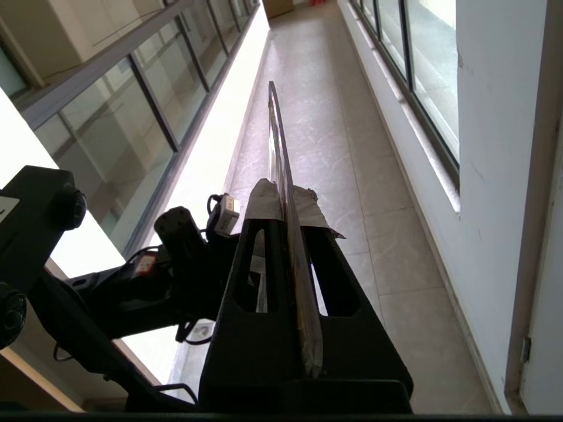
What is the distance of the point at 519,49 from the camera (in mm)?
623

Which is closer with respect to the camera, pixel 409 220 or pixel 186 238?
pixel 186 238

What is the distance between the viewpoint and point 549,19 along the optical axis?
53.3 centimetres

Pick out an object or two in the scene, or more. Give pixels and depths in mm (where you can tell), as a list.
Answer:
- card (277, 134)
- tiled corridor floor (329, 118): 3454 mm

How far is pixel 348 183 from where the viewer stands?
2.603 m

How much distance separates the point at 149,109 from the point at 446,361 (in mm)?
1946

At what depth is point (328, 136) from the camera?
10.501 feet

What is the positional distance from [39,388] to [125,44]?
1.563 meters

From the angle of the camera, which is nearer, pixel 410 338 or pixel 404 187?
pixel 410 338

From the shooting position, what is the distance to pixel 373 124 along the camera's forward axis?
10.118 ft

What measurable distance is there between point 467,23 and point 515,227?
0.418 metres

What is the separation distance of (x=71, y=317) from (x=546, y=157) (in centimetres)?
72.7

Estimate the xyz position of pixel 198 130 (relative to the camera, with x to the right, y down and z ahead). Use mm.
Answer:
(-536, -521, 2420)

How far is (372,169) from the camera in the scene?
103.59 inches

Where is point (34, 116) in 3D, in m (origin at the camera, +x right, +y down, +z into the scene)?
(-0.809, -0.309, 1.175)

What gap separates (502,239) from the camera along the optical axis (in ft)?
2.855

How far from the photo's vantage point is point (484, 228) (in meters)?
0.971

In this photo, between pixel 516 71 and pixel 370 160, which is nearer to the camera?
pixel 516 71
